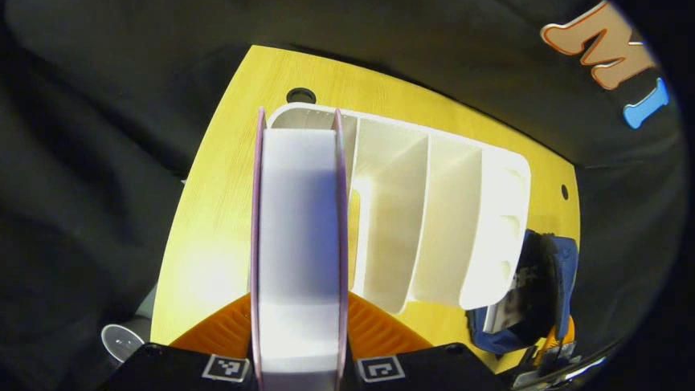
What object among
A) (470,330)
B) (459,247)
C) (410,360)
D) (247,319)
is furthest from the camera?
(470,330)

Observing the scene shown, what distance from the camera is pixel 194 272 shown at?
30.1 cm

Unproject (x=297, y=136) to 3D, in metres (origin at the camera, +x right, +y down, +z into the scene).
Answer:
(-0.023, -0.031, 0.114)

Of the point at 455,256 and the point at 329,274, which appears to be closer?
the point at 329,274

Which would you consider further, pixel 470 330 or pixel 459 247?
pixel 470 330

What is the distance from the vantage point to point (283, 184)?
107 mm

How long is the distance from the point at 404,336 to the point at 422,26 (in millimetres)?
412

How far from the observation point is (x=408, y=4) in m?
0.25

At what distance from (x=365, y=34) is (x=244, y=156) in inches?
11.67

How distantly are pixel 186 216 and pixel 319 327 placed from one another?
1.026 feet

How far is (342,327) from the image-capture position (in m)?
0.09

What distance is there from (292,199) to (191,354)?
80 millimetres

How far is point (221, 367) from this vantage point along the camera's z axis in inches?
2.20

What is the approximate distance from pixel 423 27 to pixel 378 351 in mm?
421

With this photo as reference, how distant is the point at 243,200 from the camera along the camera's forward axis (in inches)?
13.72

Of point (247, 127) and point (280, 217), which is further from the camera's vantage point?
point (247, 127)

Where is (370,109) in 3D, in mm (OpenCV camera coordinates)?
(49, -184, 464)

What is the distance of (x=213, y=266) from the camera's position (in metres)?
0.31

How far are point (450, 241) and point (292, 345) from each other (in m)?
0.28

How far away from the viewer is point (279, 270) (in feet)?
0.31

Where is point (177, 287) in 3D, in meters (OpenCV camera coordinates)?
(-0.234, 0.155, 0.287)

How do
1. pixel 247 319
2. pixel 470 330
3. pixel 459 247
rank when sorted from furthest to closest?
pixel 470 330 > pixel 459 247 > pixel 247 319

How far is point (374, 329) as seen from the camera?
99mm
